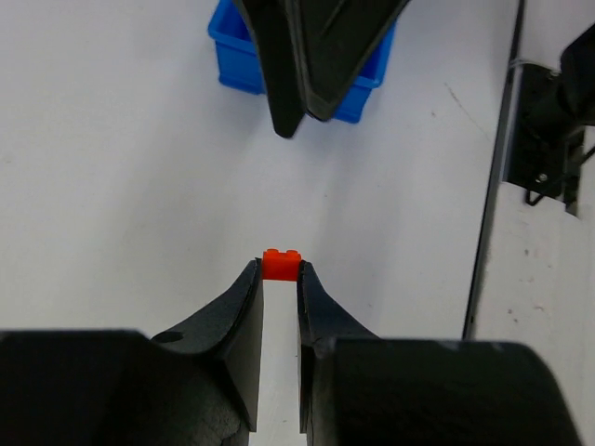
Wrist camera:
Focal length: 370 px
From this vantage point, how far off is the spot at 451,83 (centimeters)?
50.8
Out of the spot at 86,326 and the spot at 284,59, which is closer in?
spot at 284,59
So how far is the spot at 583,335 from the spot at 284,59 (centimeters)?
46.8
What's the depth to the spot at 494,90 (centimeters)?
51.3
What is the Euclidean distance between the spot at 558,182 and the spot at 451,83 (centimeters)?
19.3
